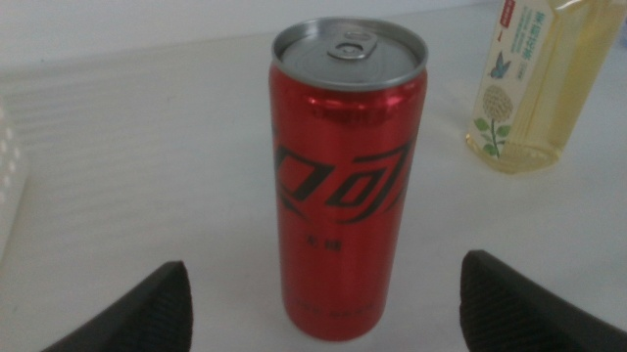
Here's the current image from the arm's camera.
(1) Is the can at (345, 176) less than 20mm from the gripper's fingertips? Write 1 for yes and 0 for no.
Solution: 0
